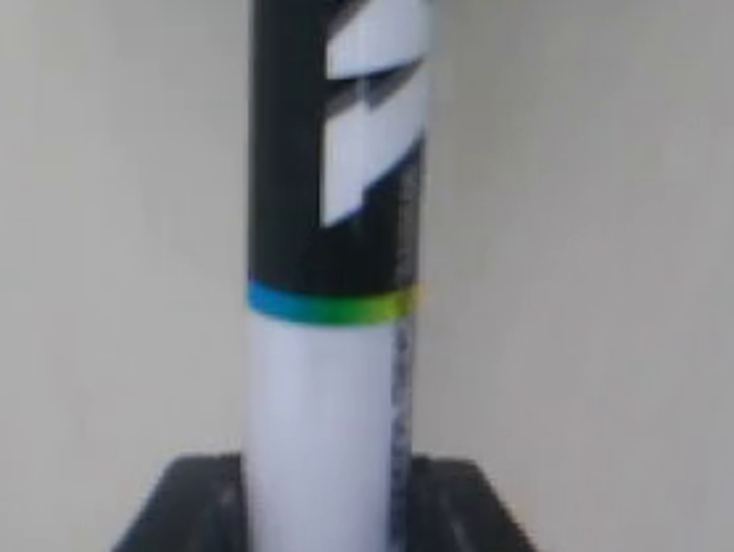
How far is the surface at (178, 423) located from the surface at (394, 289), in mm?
107 mm
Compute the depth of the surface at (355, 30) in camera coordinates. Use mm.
91 mm
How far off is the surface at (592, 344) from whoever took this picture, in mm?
162 mm
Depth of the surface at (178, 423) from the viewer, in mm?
199 mm
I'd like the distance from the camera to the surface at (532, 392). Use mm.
169 mm
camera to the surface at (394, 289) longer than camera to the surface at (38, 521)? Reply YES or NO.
NO
